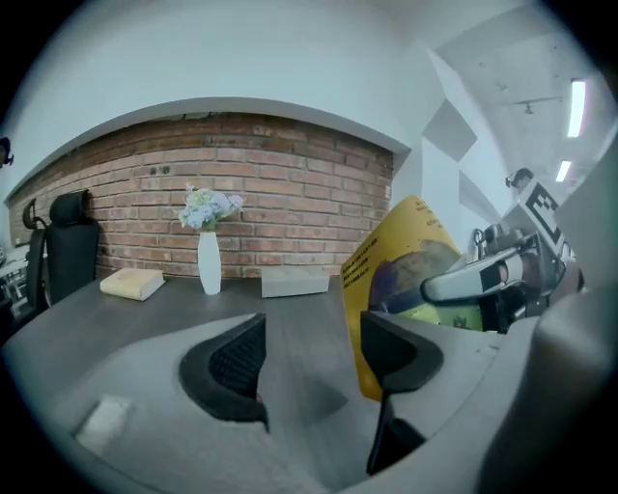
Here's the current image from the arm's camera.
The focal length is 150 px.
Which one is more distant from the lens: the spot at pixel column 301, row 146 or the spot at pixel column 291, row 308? The spot at pixel column 301, row 146
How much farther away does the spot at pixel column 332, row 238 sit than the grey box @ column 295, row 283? 180 mm
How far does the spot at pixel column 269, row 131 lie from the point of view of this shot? 500 mm
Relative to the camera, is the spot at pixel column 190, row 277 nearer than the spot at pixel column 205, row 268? Nope
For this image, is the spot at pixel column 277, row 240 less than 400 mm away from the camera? Nope
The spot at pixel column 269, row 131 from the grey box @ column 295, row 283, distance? 606 mm
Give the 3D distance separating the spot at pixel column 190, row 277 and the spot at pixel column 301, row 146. 732 mm
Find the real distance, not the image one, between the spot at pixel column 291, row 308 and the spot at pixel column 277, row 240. 283 mm
